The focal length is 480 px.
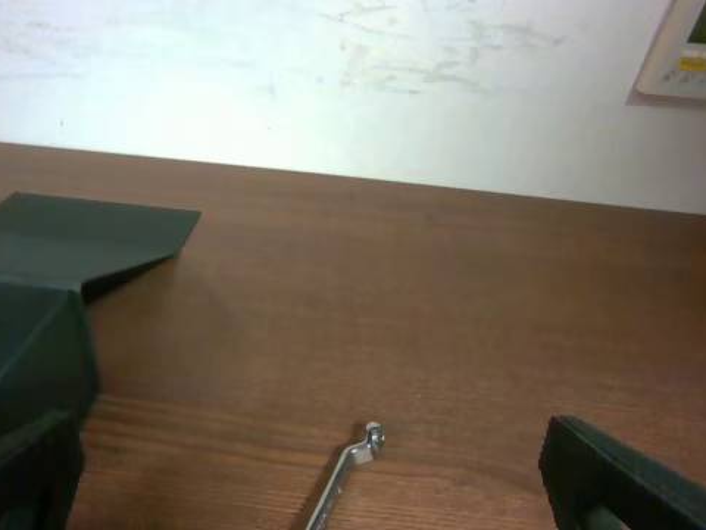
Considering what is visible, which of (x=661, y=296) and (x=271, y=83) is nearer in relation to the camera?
(x=661, y=296)

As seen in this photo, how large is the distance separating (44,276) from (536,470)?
0.31 metres

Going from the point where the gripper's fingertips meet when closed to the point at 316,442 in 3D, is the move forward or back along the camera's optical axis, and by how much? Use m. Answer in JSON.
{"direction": "forward", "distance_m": 0.191}

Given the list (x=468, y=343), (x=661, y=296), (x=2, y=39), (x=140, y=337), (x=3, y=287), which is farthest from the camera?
(x=2, y=39)

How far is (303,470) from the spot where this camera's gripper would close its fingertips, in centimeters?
19.3

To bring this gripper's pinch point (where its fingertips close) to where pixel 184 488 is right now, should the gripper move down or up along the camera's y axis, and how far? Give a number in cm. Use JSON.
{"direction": "down", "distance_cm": 8.5}

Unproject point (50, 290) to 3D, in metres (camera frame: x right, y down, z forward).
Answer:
(-0.164, 0.014, 0.244)

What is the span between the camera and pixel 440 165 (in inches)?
24.08

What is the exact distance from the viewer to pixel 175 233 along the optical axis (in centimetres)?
45.4

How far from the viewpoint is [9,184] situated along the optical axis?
0.49 meters

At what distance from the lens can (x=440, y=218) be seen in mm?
553

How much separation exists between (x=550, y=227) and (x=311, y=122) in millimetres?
307

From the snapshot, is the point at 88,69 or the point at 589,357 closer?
the point at 589,357

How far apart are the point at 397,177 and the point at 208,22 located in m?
0.29

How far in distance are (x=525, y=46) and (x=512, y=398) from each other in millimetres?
391

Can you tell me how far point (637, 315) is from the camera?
44.4 centimetres

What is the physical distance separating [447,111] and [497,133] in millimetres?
68

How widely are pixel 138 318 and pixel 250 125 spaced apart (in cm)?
31.6

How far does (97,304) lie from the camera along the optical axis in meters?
0.36

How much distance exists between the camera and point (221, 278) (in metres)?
0.40

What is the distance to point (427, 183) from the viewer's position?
0.63 metres

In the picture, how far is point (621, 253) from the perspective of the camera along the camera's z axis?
0.54 metres

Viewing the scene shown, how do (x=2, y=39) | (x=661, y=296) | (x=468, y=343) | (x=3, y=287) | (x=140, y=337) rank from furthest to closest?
(x=2, y=39) → (x=661, y=296) → (x=468, y=343) → (x=140, y=337) → (x=3, y=287)

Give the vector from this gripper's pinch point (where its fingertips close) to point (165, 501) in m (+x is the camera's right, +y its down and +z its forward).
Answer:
(-0.089, 0.089, 0.146)

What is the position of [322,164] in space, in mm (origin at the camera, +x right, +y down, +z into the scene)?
(-40, -129, 610)

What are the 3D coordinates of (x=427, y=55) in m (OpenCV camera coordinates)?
(0.081, -0.234, 0.539)

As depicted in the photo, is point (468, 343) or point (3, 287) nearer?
point (3, 287)
